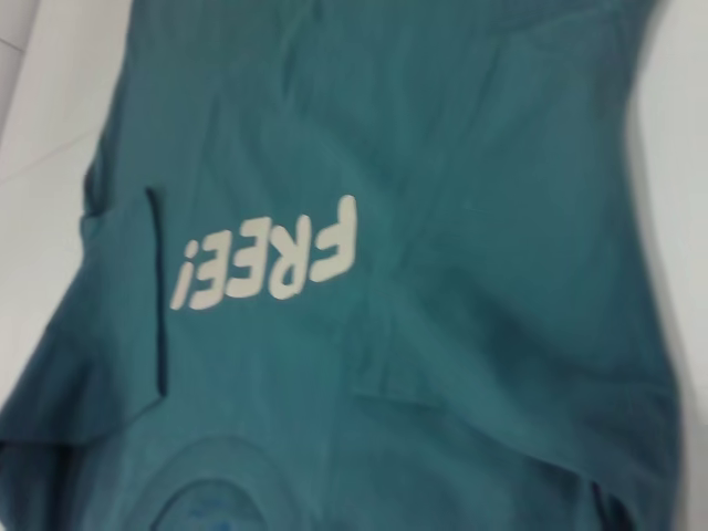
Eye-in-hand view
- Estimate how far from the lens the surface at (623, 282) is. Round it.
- 26 cm
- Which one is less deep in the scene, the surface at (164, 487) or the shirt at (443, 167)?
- The shirt at (443, 167)
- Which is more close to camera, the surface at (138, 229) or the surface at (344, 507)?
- The surface at (344, 507)
